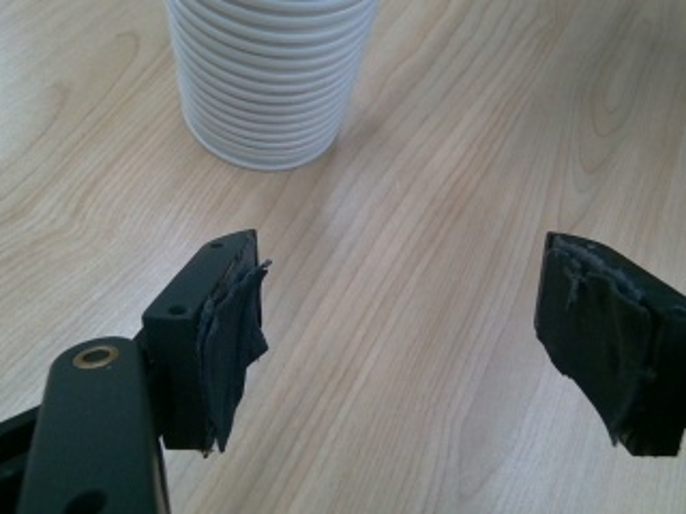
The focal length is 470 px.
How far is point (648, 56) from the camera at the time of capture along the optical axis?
29.1 centimetres

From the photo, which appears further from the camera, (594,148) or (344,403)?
(594,148)

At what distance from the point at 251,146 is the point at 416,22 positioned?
13.8 cm

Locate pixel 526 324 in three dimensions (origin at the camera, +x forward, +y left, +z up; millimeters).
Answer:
(197, -79, -29)

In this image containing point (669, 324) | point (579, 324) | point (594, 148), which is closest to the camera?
point (669, 324)

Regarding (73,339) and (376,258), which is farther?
(376,258)

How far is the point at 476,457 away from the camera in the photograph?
0.171 m

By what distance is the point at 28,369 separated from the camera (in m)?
0.154

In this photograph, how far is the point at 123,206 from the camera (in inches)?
7.22

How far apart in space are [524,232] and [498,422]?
8.9 centimetres

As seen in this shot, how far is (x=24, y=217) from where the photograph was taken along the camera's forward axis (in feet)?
0.571

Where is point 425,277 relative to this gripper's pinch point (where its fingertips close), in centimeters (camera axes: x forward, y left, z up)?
(8.3, -2.3, -0.1)

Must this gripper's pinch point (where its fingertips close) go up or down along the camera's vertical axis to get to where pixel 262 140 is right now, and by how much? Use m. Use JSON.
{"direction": "up", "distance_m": 0.054}

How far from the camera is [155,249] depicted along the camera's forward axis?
179mm

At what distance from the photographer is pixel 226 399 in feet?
0.268

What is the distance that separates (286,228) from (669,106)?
0.250m

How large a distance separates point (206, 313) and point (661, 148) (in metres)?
0.284

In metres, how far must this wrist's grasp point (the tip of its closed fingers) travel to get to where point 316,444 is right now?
0.079

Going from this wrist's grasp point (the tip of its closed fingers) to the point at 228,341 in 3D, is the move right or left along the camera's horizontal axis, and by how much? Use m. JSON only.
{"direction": "left", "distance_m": 0.032}

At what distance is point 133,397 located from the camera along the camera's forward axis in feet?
0.201

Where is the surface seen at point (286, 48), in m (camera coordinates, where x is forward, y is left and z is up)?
(0.144, 0.017, 0.064)

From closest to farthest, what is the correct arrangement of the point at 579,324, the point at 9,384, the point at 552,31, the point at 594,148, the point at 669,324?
the point at 669,324 → the point at 579,324 → the point at 9,384 → the point at 594,148 → the point at 552,31

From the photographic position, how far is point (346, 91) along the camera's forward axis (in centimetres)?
18.5

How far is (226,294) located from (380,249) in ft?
0.400

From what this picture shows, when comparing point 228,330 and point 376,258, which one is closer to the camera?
point 228,330

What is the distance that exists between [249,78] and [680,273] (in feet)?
0.727

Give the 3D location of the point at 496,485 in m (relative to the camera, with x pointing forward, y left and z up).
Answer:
(0.168, -0.056, -0.084)
